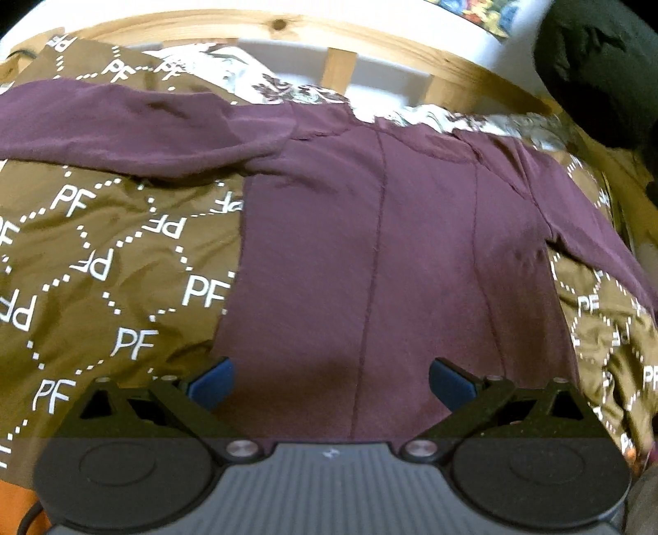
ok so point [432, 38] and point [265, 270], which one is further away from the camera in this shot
Point [432, 38] is farther.
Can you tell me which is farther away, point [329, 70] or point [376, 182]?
Point [329, 70], by depth.
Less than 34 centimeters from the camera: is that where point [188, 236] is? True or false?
True
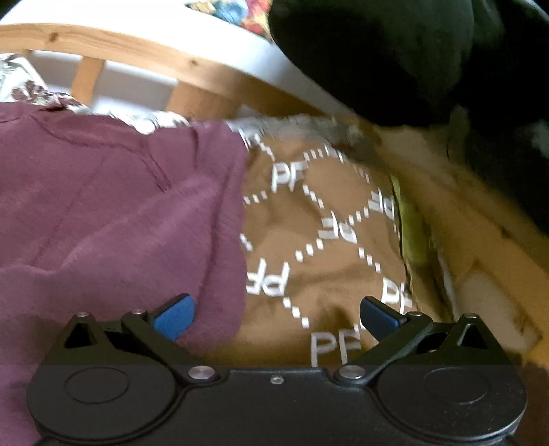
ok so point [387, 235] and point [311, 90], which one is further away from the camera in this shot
Point [311, 90] is farther.
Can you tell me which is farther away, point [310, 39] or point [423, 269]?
Point [423, 269], by depth.
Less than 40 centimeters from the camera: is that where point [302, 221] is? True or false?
True
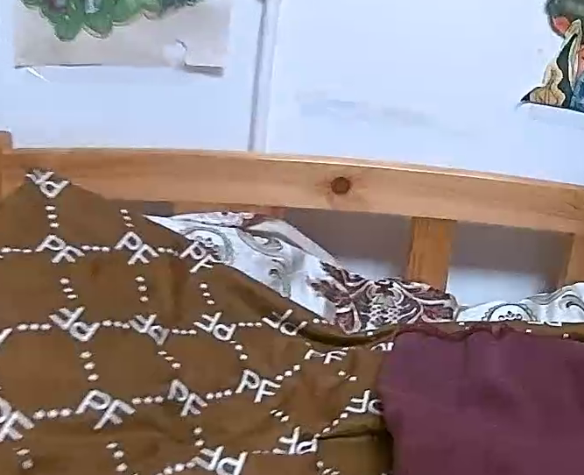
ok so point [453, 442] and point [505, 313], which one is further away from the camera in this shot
Point [505, 313] is farther.
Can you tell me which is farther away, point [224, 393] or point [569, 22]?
Point [569, 22], by depth.
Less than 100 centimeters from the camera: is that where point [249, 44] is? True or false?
True
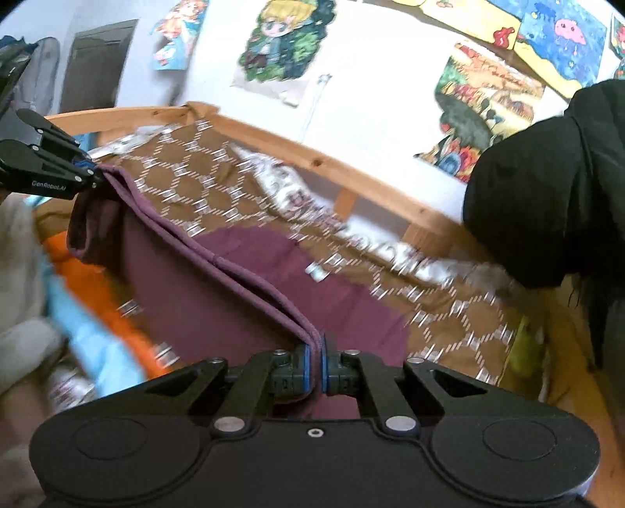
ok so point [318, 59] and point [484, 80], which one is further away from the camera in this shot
Point [318, 59] is farther.
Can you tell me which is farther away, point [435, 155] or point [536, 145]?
Point [435, 155], by depth.
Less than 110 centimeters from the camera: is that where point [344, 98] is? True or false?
True
